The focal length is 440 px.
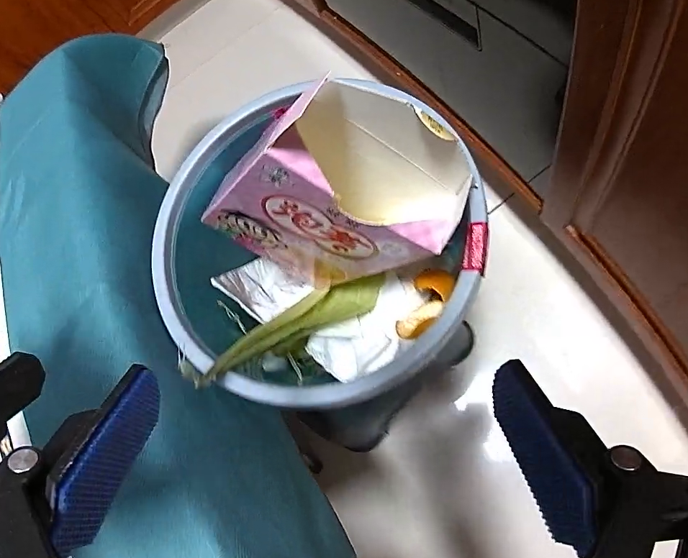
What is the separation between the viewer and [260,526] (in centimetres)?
21.7

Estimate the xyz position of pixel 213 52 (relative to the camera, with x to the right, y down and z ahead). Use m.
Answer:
(-0.343, -0.597, 1.024)

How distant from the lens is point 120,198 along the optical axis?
31.0 cm

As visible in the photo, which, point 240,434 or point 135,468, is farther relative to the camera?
point 240,434

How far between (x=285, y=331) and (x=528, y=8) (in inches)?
12.72

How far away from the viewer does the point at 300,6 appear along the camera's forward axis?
978mm

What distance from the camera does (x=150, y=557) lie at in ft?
0.616

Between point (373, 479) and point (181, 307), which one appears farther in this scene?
point (373, 479)

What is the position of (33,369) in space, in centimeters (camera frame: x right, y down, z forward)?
(-9.8, 3.1, 11.4)

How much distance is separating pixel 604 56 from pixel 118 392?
1.126ft

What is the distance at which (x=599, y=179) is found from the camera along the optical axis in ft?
1.233

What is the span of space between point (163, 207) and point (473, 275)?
22.7 cm

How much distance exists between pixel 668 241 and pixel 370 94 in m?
0.313

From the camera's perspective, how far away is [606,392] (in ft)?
1.830

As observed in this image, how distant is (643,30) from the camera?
198mm

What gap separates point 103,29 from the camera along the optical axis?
0.969 m

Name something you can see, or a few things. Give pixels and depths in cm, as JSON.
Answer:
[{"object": "carton", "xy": [332, 203], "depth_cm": 23.0}]
